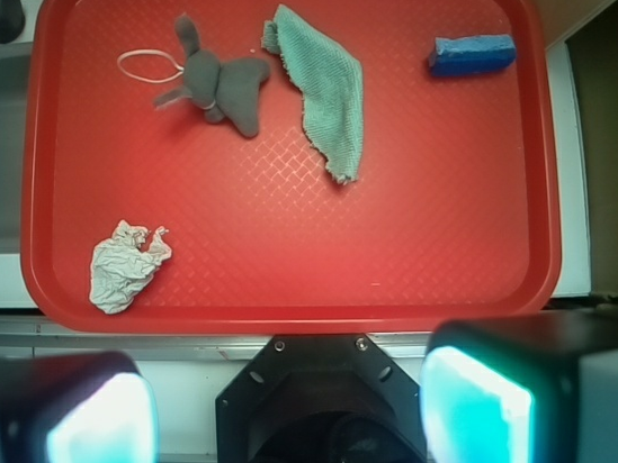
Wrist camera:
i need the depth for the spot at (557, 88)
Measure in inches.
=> Roughly 12.4 inches from the viewpoint.
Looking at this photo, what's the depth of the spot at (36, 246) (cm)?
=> Somewhere near 26.3 centimeters.
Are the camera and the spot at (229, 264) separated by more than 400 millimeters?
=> No.
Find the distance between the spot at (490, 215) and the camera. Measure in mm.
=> Depth: 297 millimeters.
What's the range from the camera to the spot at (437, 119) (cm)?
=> It's roughly 30.1 centimeters from the lens.
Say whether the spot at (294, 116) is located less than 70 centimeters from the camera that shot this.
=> Yes.
